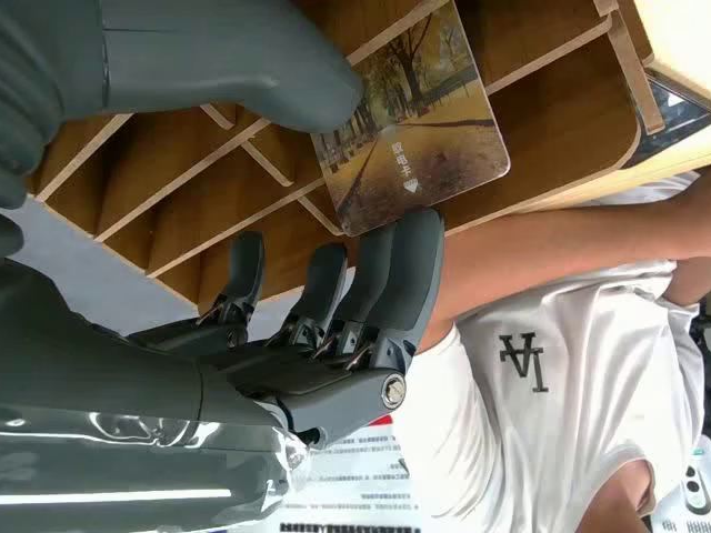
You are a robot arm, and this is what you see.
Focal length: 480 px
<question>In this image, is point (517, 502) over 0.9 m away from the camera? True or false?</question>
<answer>false</answer>
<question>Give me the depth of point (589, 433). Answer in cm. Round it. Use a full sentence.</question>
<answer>The camera sees point (589, 433) at a depth of 50 cm.</answer>
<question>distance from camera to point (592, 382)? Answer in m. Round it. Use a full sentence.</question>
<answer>Measured from the camera, point (592, 382) is 0.52 m away.</answer>
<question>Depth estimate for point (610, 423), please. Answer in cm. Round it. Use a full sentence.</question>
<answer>Measured from the camera, point (610, 423) is 51 cm away.</answer>
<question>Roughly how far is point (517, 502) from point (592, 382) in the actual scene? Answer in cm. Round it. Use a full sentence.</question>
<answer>The straight-line distance between point (517, 502) and point (592, 382) is 15 cm.</answer>
